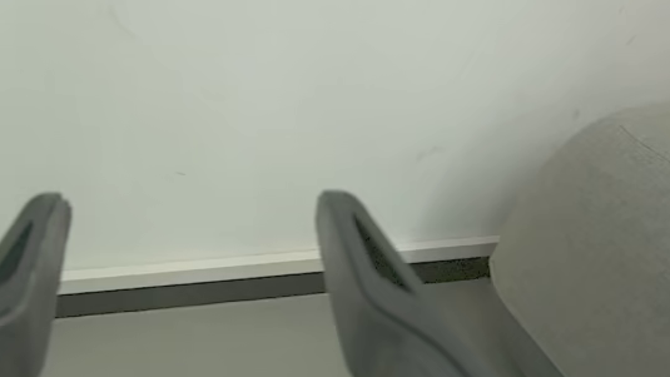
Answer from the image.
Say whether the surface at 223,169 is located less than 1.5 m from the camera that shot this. yes
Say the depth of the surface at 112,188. approximately 62.5 cm
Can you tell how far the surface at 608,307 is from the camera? approximately 61.7 cm
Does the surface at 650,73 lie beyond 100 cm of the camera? no
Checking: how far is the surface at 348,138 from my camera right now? approximately 71.3 cm
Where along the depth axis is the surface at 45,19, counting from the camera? approximately 49.7 cm
